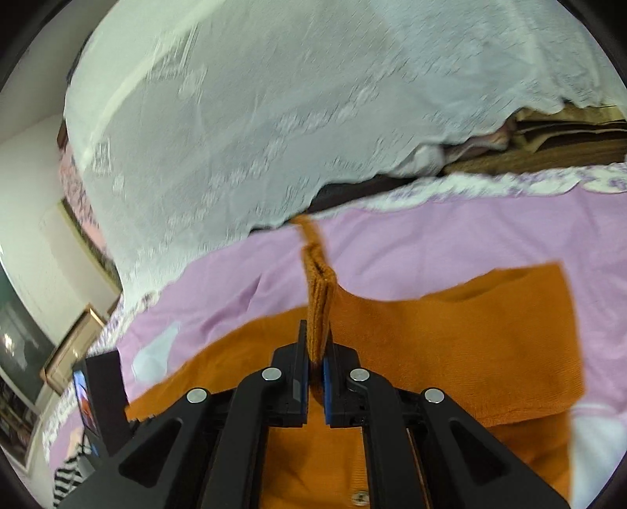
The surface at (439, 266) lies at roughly 25 centimetres from the camera.
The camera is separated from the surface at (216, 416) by 6 centimetres.
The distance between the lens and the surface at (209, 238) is 65 centimetres.
